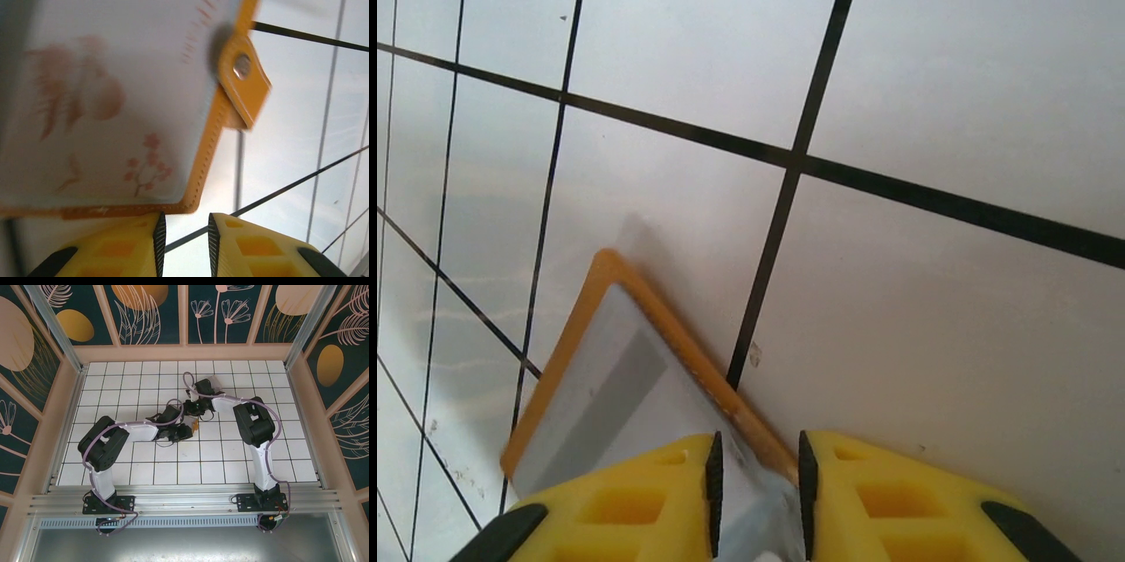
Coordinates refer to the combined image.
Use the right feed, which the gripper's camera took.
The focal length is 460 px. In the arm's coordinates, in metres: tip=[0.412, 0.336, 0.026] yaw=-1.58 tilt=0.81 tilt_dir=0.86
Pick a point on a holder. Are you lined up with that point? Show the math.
Holder: pixel (669, 340)
Where the gripper would land if it went straight down: (792, 442)
Error right in the image ≈ -0.038 m
Error up in the image ≈ 0.021 m
Image right, in the arm's axes = (cos(yaw), sin(yaw)) = (cos(-1.58), sin(-1.58)) = (-0.009, -1.000)
Image up, in the arm's axes = (-sin(yaw), cos(yaw)) = (1.000, -0.009)
Move = error right * image right + error up * image up = -0.038 * (-0.009, -1.000) + 0.021 * (1.000, -0.009) = (0.021, 0.038) m
Target = tip + move = (0.412, 0.336) + (0.021, 0.038) = (0.433, 0.374) m
Distance to move = sqrt(0.021^2 + 0.038^2) = 0.043 m
Lined up (within 0.02 m)? 0.043 >= 0.02, so no
